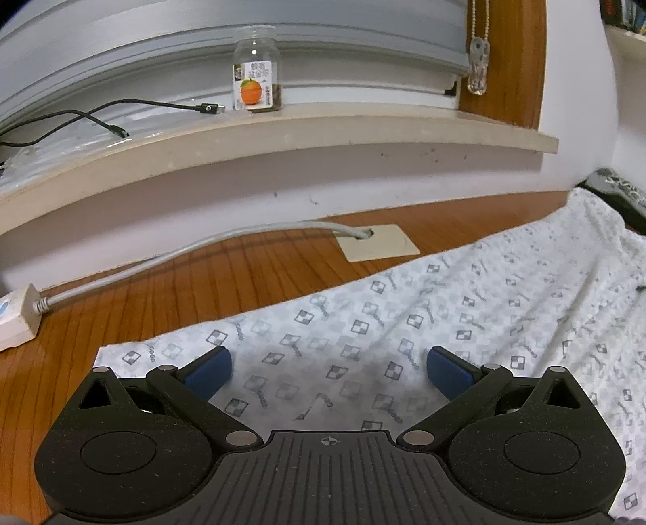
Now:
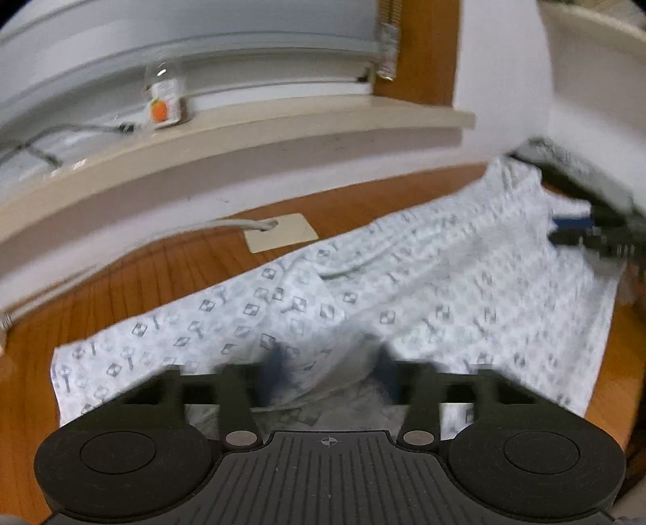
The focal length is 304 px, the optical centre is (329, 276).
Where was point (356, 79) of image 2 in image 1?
[444, 92]
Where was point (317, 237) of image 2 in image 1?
[419, 252]
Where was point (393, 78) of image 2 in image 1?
[482, 93]
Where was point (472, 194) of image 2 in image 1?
[561, 220]
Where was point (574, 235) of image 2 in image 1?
out of view
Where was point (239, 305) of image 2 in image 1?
[346, 321]
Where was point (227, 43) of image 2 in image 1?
[322, 34]
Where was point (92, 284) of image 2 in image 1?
[152, 277]
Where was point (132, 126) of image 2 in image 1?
[215, 108]
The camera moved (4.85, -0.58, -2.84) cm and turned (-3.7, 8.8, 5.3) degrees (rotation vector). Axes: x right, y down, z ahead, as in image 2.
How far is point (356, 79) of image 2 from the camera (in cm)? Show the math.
Same point in image 1: (444, 92)
Lens distortion: too large to triangulate
Estimated depth ≈ 40.9 cm
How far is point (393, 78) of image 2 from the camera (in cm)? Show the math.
Same point in image 1: (482, 93)
Lens distortion: too large to triangulate
Estimated depth ≈ 38.0 cm
